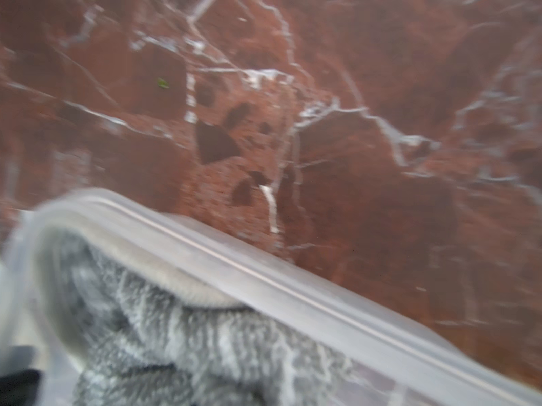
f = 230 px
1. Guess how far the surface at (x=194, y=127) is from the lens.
It's about 13.5 centimeters away.
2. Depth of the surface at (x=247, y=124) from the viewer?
Somewhere near 13.5 centimeters.
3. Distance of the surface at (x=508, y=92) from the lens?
The surface at (x=508, y=92) sits about 13.7 centimeters away.
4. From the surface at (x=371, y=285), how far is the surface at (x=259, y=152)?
That's roughly 9.6 centimeters.
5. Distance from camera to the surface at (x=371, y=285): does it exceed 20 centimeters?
No.
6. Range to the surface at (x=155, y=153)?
The camera is 13.4 centimeters from the surface at (x=155, y=153).
